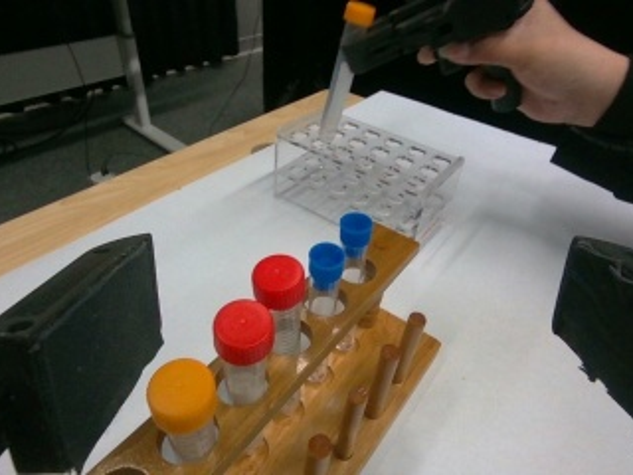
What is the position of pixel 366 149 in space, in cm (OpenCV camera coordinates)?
(4.5, -7.9, 38.4)

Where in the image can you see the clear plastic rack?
(372, 173)

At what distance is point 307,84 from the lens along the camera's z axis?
160.0 centimetres

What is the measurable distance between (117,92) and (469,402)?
92.59 inches

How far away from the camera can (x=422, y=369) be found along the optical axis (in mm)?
275

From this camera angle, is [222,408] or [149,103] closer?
[222,408]

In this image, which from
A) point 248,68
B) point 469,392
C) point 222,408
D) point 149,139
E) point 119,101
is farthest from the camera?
point 248,68

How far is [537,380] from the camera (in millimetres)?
290

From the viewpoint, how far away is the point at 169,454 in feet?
0.511

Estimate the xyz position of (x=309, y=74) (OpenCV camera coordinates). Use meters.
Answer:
(-0.026, -0.596, 1.569)

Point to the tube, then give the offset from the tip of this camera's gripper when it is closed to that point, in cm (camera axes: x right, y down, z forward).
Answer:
(339, 74), offset (0.8, -13.6, 22.4)

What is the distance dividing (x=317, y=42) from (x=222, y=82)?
3.420ft

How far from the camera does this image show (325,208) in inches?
16.03

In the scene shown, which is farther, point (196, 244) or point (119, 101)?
point (119, 101)

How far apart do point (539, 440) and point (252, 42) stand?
2.900 metres

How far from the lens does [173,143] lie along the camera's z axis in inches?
68.03

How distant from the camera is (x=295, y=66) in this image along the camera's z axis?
155.5 cm

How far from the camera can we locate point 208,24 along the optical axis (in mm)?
2378

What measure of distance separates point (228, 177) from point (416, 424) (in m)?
0.313
